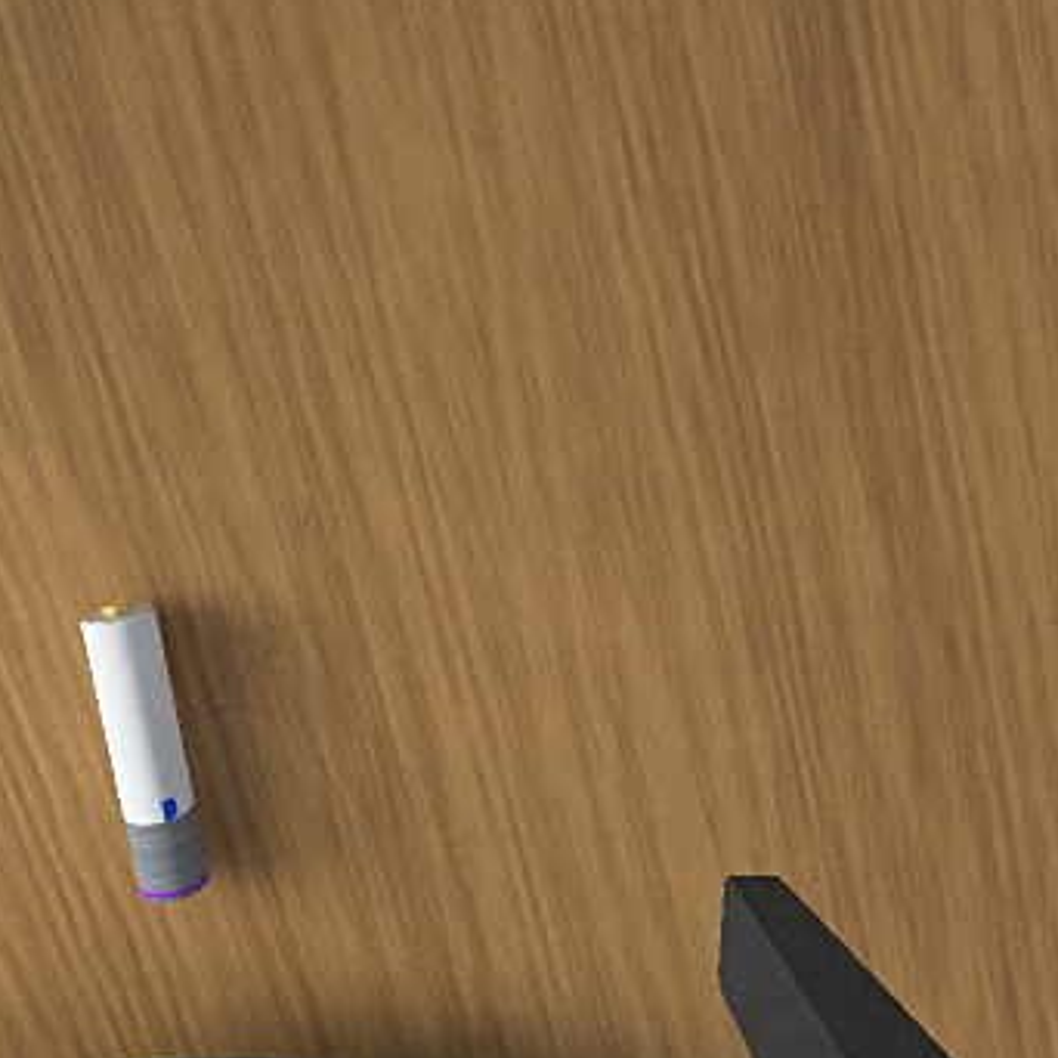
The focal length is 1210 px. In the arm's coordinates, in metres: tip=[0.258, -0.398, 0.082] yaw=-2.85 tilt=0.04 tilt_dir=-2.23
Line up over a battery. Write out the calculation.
Battery: at (146, 750)
Going straight down, the gripper lands at: (277, 764)
Error right in the image ≈ -0.018 m
Error up in the image ≈ 0.007 m
Image right, in the arm's axes = (cos(yaw), sin(yaw)) = (cos(-2.85), sin(-2.85)) = (-0.958, -0.287)
Image up, in the arm's axes = (-sin(yaw), cos(yaw)) = (0.287, -0.958)
Move = error right × image right + error up × image up = -0.018 × (-0.958, -0.287) + 0.007 × (0.287, -0.958) = (0.019, -0.002) m
New position = tip + move = (0.258, -0.398) + (0.019, -0.002) = (0.277, -0.400) m
Length of the move = √(0.019² + (-0.002)²) = 0.019 m
Lined up before moving (within 0.02 m)? 0.019 < 0.02, so yes
